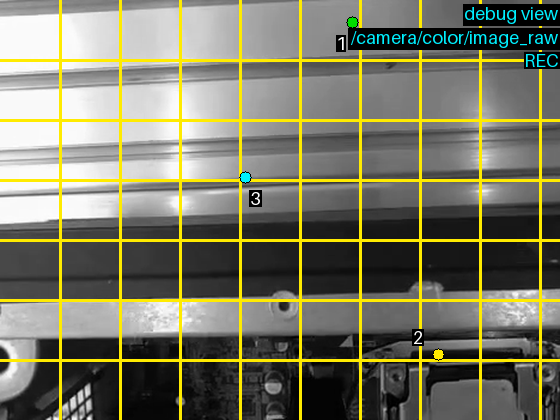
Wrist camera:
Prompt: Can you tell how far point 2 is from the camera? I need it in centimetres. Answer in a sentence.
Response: From the look of it, point 2 is 22.2 centimeters from the camera.

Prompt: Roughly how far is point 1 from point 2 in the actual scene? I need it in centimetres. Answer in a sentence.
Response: As the crow flies, point 1 to point 2 is 17.4 centimeters.

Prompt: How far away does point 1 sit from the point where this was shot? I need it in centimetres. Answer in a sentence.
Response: Point 1 lies at roughly 25.2 centimeters from the camera.

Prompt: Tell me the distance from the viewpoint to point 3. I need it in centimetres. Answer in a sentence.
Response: Looking through the camera, point 3 is about 25.3 centimeters away.

